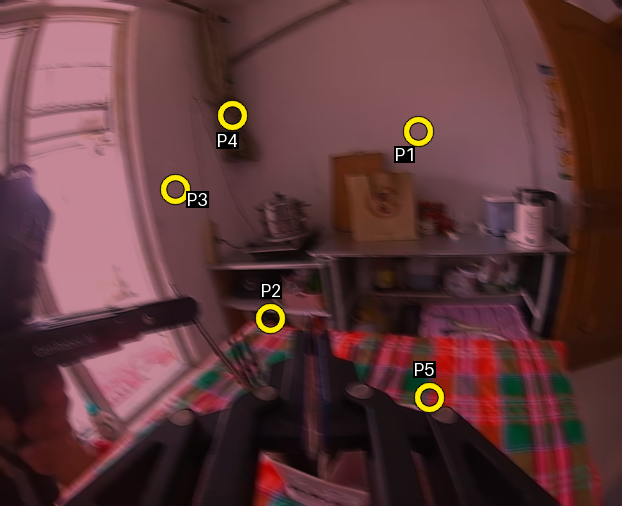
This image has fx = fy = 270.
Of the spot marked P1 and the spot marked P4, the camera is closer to the spot marked P1.
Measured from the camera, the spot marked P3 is 1.3 meters away.
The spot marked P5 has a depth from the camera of 0.4 meters.
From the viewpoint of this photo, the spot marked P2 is 1.7 meters away.
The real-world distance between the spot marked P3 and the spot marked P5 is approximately 1.4 meters.
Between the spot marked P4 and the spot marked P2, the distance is 1.3 meters.
